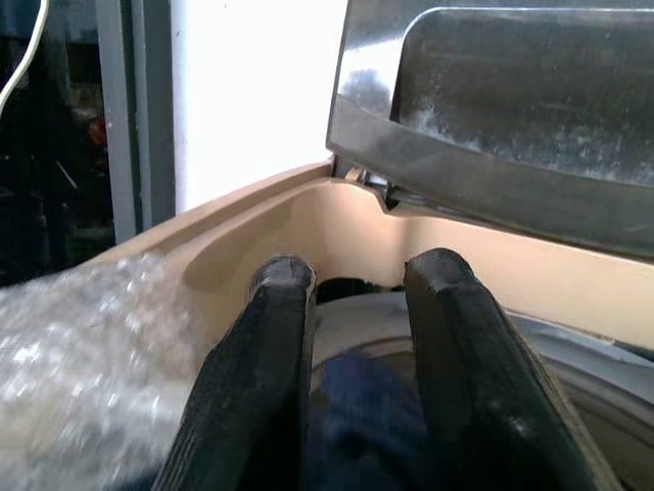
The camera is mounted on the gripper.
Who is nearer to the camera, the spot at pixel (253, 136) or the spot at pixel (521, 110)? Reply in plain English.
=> the spot at pixel (521, 110)
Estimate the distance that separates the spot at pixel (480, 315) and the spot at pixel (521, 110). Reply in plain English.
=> About 313 mm apart.
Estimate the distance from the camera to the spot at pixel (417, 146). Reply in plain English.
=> Roughly 360 mm.
